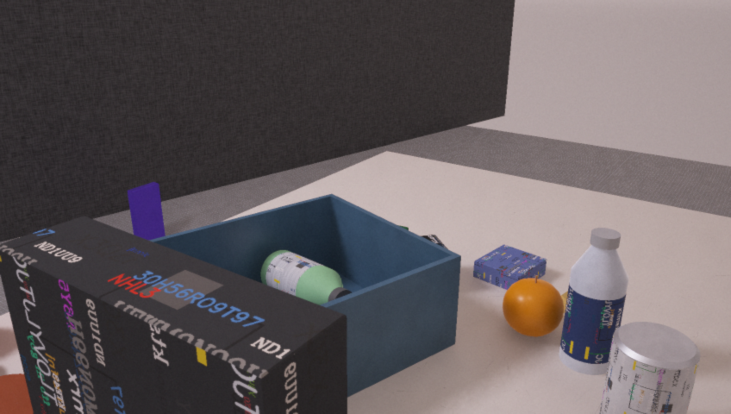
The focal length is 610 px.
[INFO] lens-to-box at pixel [509, 266] distance: 88.5 centimetres
[INFO] less depth (the surface at [590, 259] vs the surface at [30, 382]): the surface at [30, 382]
[INFO] depth to the bottle at pixel [594, 304]: 66.5 centimetres
[INFO] the surface at [658, 379] depth (from camera): 53.9 centimetres
[INFO] distance from camera to the surface at [698, 284]: 89.6 centimetres
